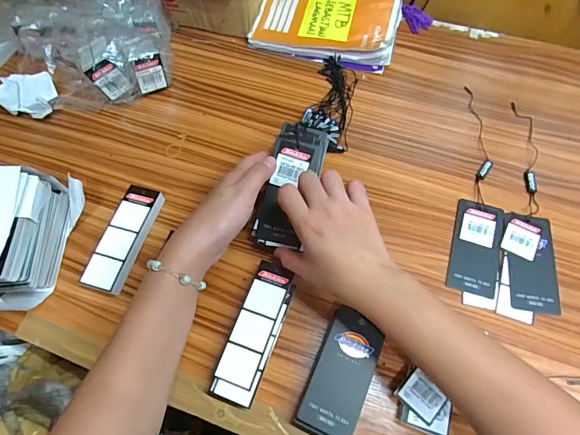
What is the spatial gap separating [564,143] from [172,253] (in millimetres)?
483

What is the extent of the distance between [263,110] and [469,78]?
28.7cm

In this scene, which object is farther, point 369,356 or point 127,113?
point 127,113

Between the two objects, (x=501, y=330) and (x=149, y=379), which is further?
(x=501, y=330)

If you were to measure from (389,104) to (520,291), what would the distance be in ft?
0.918

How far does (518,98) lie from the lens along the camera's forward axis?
51.4cm

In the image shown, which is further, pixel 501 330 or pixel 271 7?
pixel 271 7

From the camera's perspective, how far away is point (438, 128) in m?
0.499

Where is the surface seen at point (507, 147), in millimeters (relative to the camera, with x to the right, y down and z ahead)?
(270, -87, 479)

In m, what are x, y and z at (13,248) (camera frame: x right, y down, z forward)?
(-0.257, 0.029, 0.357)

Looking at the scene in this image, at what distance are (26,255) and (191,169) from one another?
0.650ft

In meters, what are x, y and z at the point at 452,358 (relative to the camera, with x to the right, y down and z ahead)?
(0.118, 0.102, 0.279)

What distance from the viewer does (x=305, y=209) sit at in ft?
1.119

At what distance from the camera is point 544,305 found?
392 millimetres

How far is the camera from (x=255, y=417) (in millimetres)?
356

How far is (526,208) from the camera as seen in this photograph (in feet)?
1.441

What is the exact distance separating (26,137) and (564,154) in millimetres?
683

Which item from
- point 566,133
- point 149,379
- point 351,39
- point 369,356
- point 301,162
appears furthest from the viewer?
point 351,39

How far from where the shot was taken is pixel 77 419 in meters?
0.271

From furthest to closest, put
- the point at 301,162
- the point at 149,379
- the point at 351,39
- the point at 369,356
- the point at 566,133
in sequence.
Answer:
the point at 351,39 > the point at 566,133 > the point at 301,162 > the point at 369,356 > the point at 149,379

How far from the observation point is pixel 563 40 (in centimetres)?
57.0

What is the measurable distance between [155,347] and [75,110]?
383 millimetres

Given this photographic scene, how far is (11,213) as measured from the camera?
14.03 inches
